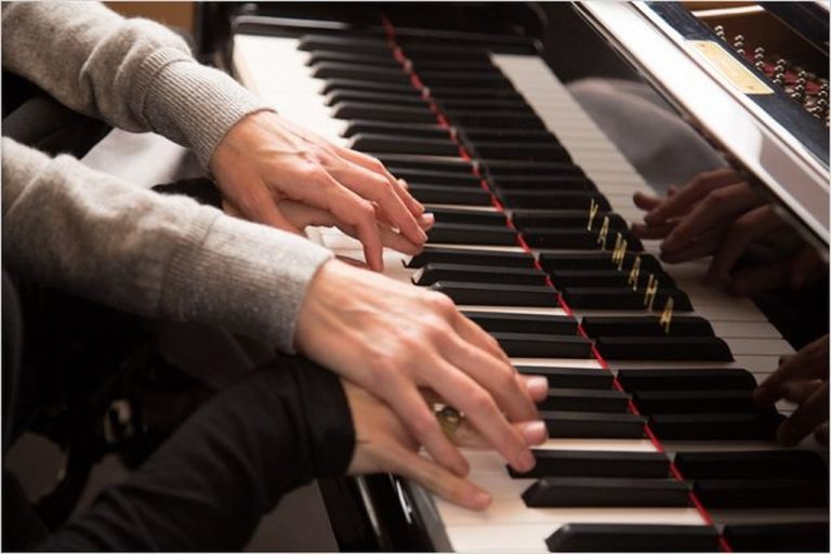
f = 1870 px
- Please tell me the depth of pixel column 812, row 23 as seen from the camera. Answer in centimetres. No need to be exact.
= 132
- Estimate, in the real 3D scene, the distance from the ribbed cuff @ column 241, row 277 to the black piano key @ column 605, row 492. Answer in centimetres. No need to be exact.
= 23
- Give me the range from the camera to the ribbed cuff @ column 241, row 277. Answer in centimetres. No need to be exact.
= 104
- Tell me the distance from the camera to pixel column 215, row 154. Answer in centimetres. No need to be exact.
= 125
- What distance separates the black piano key @ column 605, row 492 from the camera? Answer in centimetres. No need to be exact.
= 103
- Please report the distance between the lens and pixel column 439, row 421. Answer in centimetres. No need to be exact.
= 104
- What's the distance from my viewpoint to pixel column 678, row 476? Answer in centimetres. No need to be exact.
= 108
- I need the actual distance from pixel column 678, row 476 to pixel column 812, row 23, not the on-screen one. Answer in centimetres. No need to be exact.
= 40
